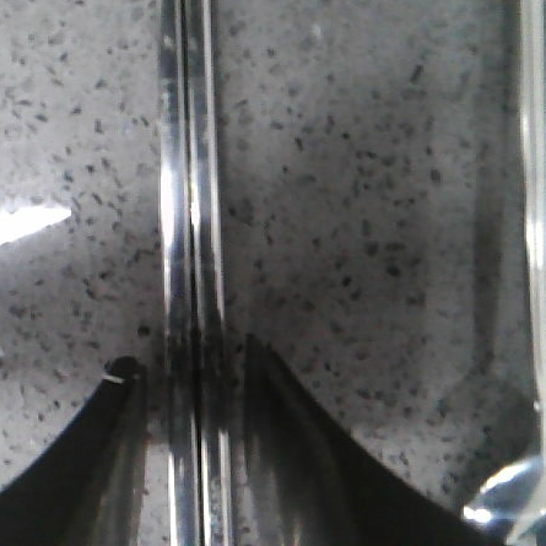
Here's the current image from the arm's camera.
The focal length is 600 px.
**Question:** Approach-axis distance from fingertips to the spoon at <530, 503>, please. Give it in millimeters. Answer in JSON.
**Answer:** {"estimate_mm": 14}

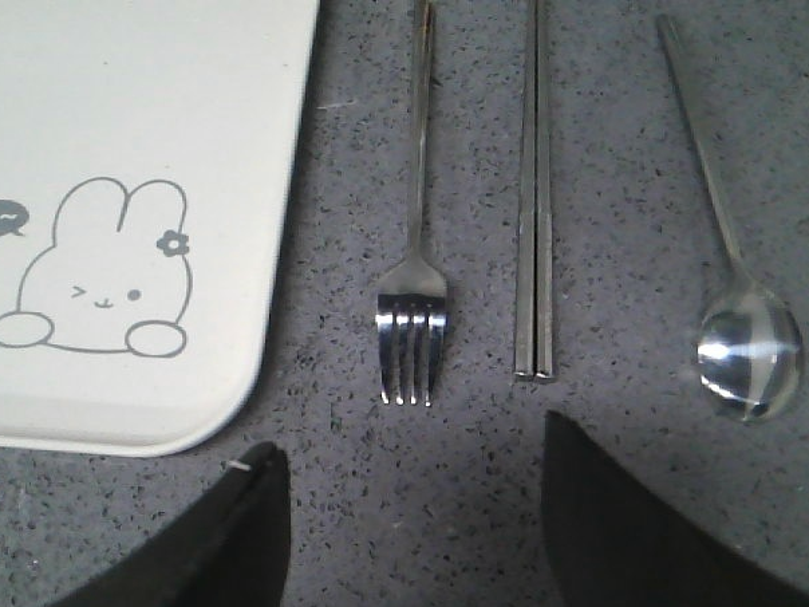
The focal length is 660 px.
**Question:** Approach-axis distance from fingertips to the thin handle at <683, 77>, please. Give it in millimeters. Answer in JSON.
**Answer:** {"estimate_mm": 202}

